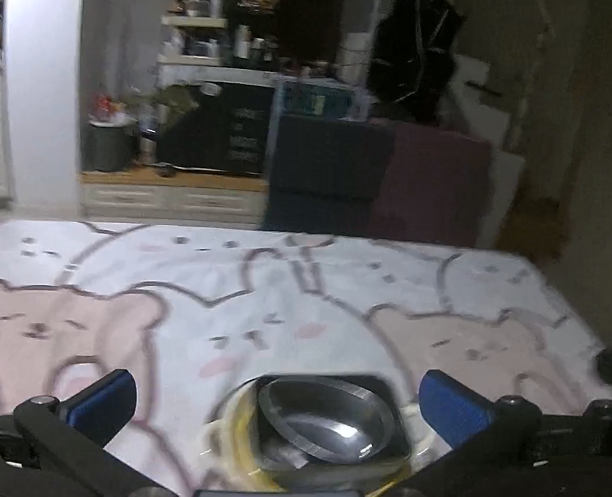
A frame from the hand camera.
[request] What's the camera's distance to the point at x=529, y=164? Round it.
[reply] About 297 cm
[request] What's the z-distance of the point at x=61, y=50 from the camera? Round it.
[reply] About 173 cm
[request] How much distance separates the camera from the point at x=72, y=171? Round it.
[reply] About 207 cm
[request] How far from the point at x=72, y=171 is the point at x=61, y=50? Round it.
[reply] About 67 cm
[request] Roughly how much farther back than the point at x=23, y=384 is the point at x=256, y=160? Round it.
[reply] About 193 cm
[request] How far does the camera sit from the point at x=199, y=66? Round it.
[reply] About 203 cm
